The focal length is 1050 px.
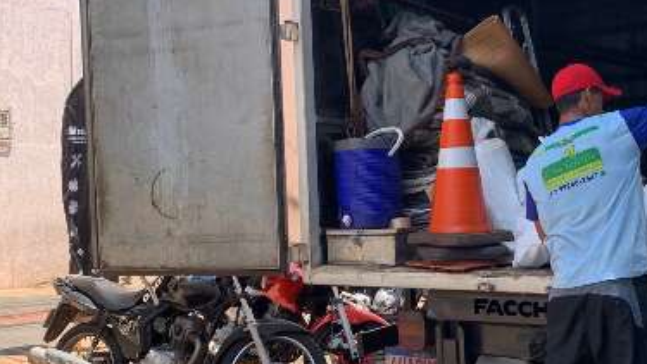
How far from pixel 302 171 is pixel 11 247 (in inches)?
299

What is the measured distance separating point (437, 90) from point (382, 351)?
139 centimetres

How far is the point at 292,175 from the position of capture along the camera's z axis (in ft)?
23.3

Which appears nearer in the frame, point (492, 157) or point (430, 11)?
point (492, 157)

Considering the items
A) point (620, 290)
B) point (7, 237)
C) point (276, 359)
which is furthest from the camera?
point (7, 237)

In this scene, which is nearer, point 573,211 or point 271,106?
point 573,211

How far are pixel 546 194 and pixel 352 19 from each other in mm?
1843

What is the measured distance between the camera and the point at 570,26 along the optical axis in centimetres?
805

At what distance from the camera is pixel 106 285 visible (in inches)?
251

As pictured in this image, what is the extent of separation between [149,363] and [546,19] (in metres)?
3.93

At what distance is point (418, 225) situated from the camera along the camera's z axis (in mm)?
5246

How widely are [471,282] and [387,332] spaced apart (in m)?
1.38

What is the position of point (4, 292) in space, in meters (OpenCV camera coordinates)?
(-3.42, 1.18, 11.37)

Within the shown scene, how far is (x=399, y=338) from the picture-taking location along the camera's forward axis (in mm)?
5095

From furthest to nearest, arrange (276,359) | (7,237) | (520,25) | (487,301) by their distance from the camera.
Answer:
(7,237) > (520,25) > (276,359) > (487,301)

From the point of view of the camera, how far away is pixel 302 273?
5098 millimetres

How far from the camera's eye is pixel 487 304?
471cm

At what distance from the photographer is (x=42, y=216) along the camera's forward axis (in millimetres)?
12160

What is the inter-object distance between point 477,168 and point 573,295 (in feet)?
3.19

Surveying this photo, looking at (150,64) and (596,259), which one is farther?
(150,64)

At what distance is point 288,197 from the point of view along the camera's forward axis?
5.22 metres

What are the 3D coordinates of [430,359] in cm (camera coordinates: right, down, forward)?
(50, 83, 492)

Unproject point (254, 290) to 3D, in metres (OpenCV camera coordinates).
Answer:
(-0.40, 0.63, 6.14)
